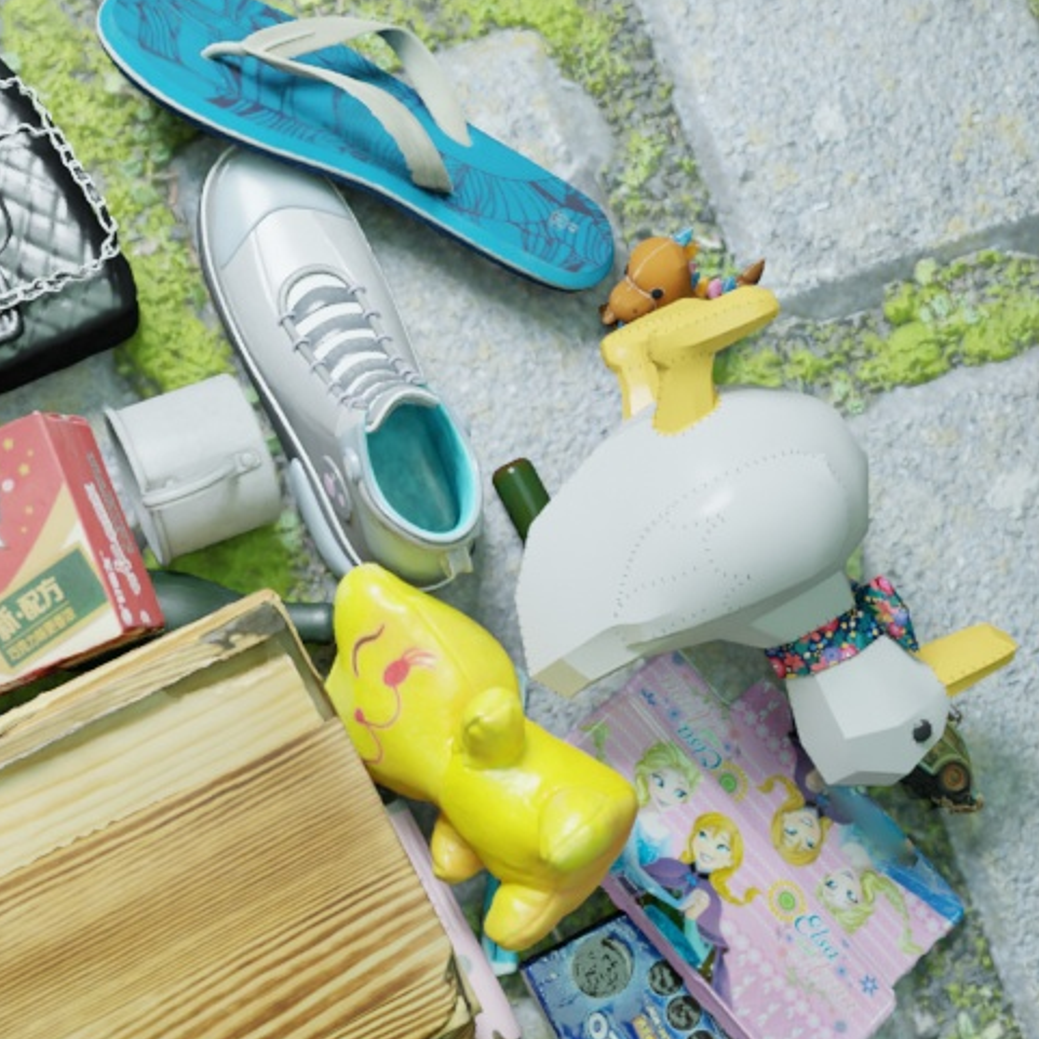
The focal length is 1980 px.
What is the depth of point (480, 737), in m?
0.94
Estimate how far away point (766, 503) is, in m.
0.92
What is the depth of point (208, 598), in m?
1.00
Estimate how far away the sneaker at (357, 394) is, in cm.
99.5
